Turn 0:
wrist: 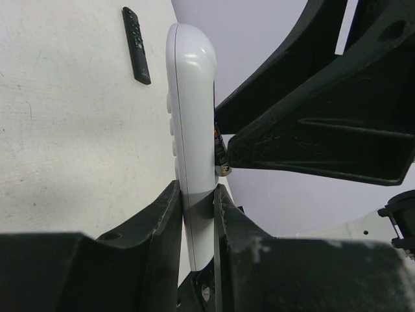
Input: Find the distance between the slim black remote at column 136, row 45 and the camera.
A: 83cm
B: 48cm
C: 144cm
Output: B
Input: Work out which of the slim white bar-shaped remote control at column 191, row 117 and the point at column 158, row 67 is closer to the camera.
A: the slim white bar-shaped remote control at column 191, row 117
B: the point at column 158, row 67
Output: A
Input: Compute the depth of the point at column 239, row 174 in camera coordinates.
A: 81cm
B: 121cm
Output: A
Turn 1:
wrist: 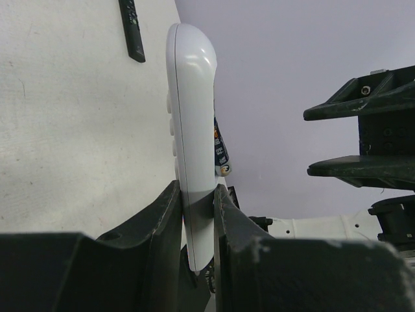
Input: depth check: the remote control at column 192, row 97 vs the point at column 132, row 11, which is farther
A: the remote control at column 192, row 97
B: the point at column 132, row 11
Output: B
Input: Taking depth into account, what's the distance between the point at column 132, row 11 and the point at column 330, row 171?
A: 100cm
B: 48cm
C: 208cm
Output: B
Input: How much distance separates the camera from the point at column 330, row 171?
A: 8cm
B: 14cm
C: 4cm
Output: B
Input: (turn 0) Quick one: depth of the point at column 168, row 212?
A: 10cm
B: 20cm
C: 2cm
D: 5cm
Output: A
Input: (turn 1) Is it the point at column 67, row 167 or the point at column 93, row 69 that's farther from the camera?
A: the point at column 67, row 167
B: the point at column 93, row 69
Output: B
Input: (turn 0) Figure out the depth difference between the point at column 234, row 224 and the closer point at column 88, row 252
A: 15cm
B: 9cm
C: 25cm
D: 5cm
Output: D
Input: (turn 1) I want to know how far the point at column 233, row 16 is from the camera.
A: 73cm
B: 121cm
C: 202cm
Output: A
